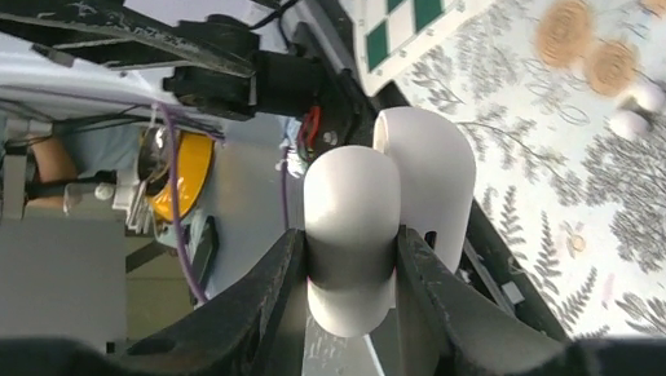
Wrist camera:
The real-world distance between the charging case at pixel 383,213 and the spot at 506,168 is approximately 23 cm.
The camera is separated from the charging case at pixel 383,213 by 13 cm.
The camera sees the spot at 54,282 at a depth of 236 cm.
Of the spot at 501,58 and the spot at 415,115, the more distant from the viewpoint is the spot at 501,58.
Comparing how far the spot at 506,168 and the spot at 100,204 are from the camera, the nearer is the spot at 506,168.
